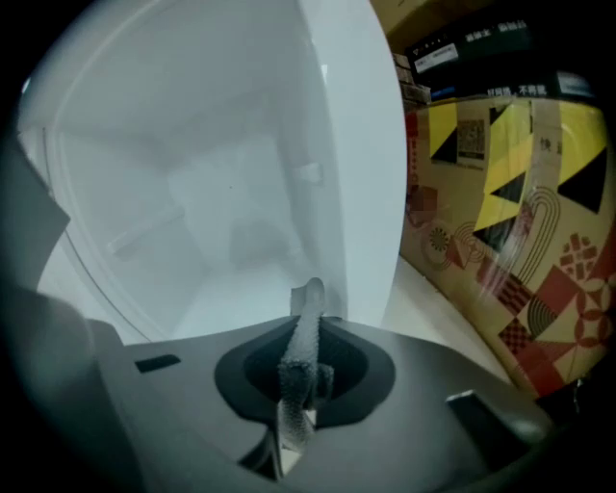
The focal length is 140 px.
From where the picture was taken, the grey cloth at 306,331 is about 8.8 centimetres away.
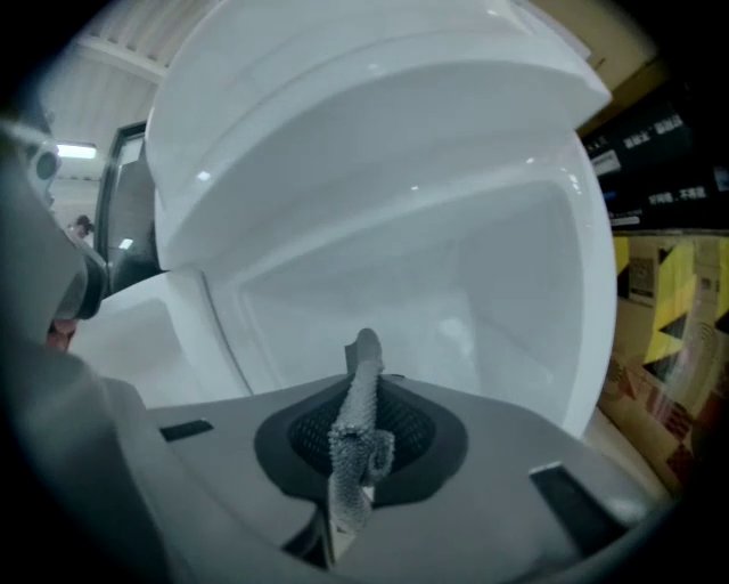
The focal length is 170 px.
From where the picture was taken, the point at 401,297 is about 25.4 centimetres away.
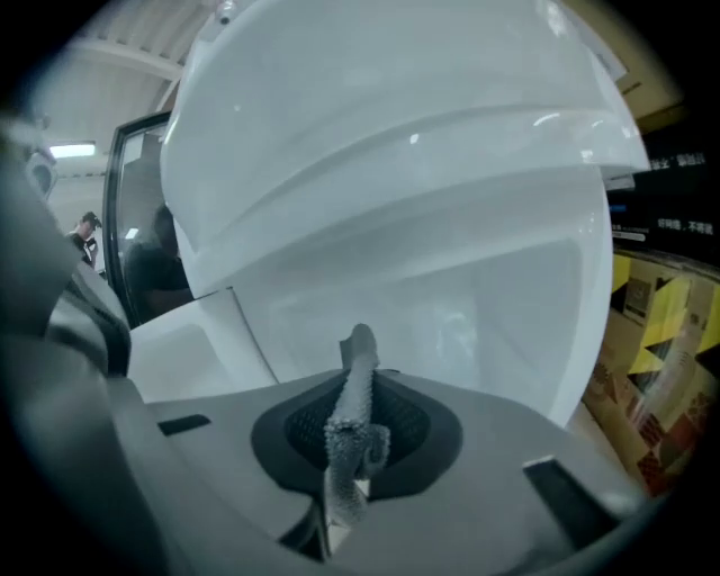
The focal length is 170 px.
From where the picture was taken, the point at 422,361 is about 27.9 centimetres away.
